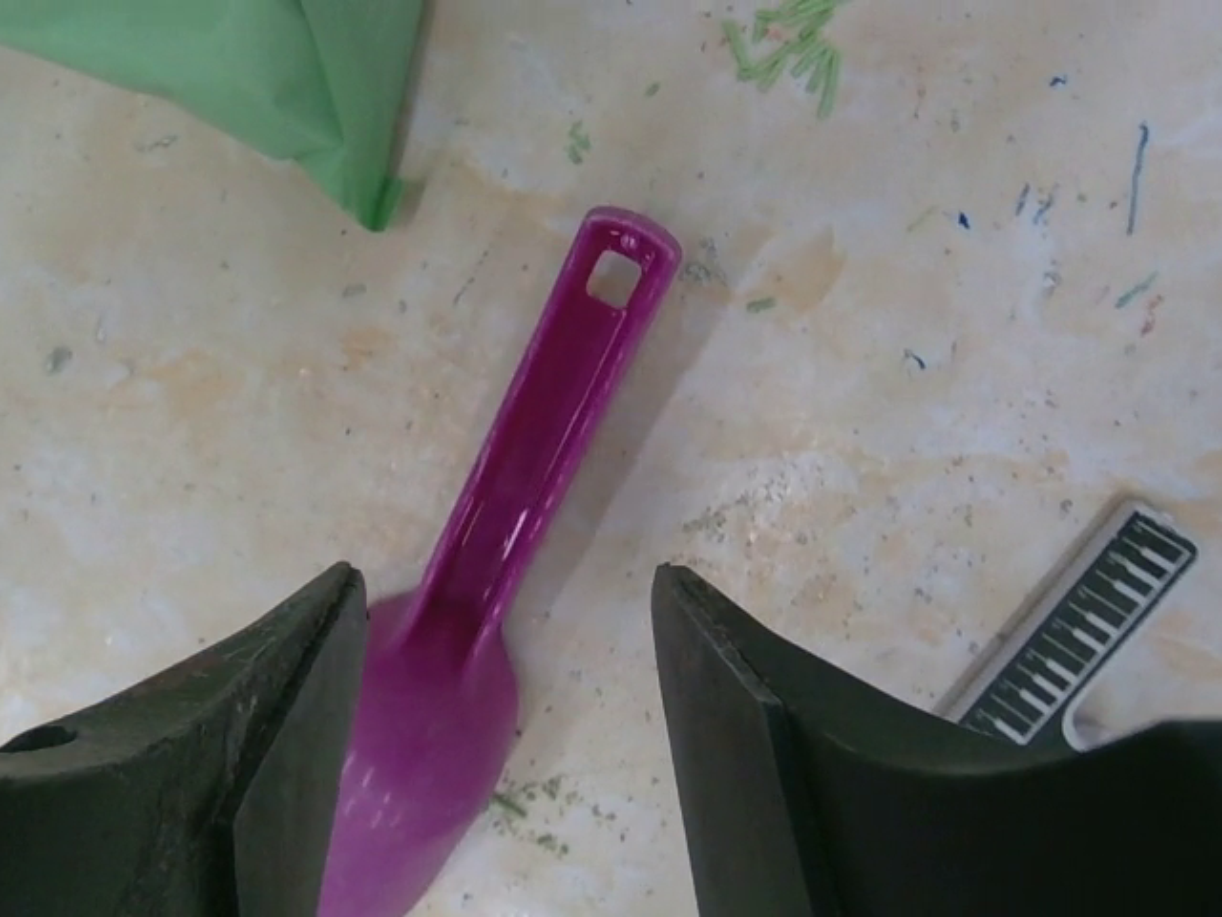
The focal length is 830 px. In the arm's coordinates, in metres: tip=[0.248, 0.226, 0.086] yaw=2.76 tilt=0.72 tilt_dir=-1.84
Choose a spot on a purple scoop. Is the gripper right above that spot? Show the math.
Purple scoop: at (436, 711)
Spot straight below the gripper: (537, 515)
Gap right in the picture ≈ -0.024 m
Gap up in the picture ≈ -0.046 m
Picture right, in the arm's axes = (cos(yaw), sin(yaw)) = (cos(2.76), sin(2.76)) = (-0.928, 0.372)
Picture up, in the arm's axes = (-sin(yaw), cos(yaw)) = (-0.372, -0.928)
Move = gap right × picture right + gap up × picture up = -0.024 × (-0.928, 0.372) + (-0.046) × (-0.372, -0.928) = (0.039, 0.034) m
New position = tip + move = (0.248, 0.226) + (0.039, 0.034) = (0.287, 0.260) m
Distance to move = √(0.039² + 0.034²) = 0.052 m
Lined up (within 0.02 m)? 0.052 ≥ 0.02, so no
